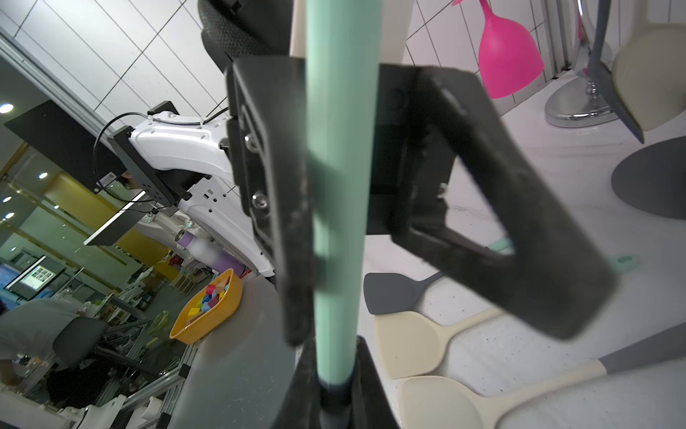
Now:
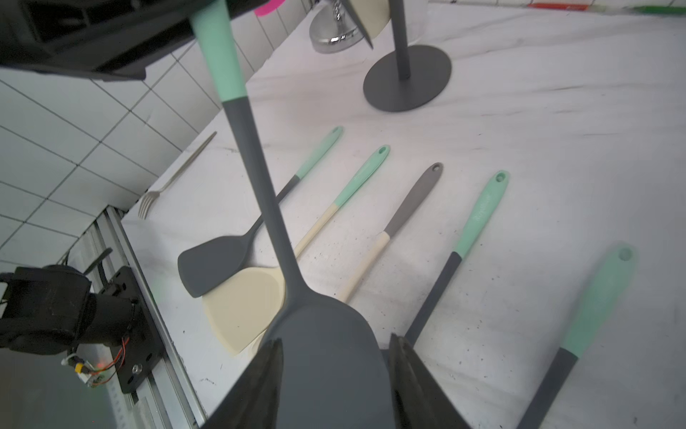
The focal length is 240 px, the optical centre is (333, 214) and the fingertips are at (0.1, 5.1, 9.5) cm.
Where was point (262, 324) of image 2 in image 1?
[417, 370]
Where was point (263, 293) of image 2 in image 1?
[425, 344]
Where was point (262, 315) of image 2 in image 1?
[419, 361]
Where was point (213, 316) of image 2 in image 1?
[380, 337]
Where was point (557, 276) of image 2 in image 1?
out of view
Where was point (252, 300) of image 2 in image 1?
[413, 343]
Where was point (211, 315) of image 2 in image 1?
[378, 335]
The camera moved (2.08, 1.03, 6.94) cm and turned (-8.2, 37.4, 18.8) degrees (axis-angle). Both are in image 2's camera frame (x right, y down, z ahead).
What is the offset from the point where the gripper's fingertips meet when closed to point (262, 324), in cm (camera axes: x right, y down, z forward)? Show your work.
Same point in image 1: (417, 370)
Lens distortion: small, but non-square pixels can throw off triangulation
Estimated depth ≈ 28.9 cm
Right of the camera ≈ -8.5 cm
Down from the camera ≈ 12.4 cm
Offset = (right, down, depth) − fingertips = (-8.5, 12.4, 28.9) − (0.1, 5.1, 9.5) = (-8.6, 7.3, 19.4) cm
Would closing now pinch that exact spot? no
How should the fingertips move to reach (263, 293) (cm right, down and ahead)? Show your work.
Same point in image 1: (425, 344)
Lens distortion: small, but non-square pixels can throw off triangulation
Estimated depth ≈ 31.6 cm
Right of the camera ≈ -9.2 cm
Down from the camera ≈ 9.7 cm
Offset = (right, down, depth) − fingertips = (-9.2, 9.7, 31.6) − (0.1, 5.1, 9.5) = (-9.3, 4.6, 22.1) cm
Would closing now pinch that exact spot? no
